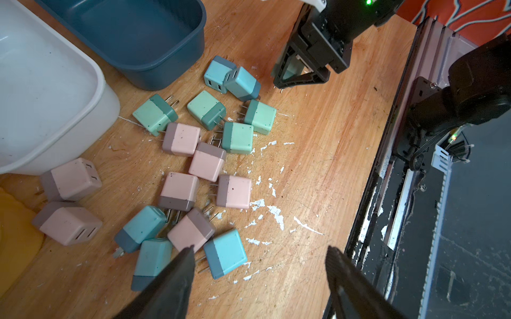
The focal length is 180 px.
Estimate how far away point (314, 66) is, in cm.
22.1
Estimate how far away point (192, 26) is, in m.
0.329
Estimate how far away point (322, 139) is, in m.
0.316
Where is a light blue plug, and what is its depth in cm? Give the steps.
Pixel: (225, 254)
Edges: (208, 261), (243, 245)
Span in the image = √((243 − 208)² + (261 − 245)²) = 38 px
Real span ≈ 4.5 cm
Distance = focal length × real span / span in the image = 180 × 4.5 / 38 = 21.3 cm
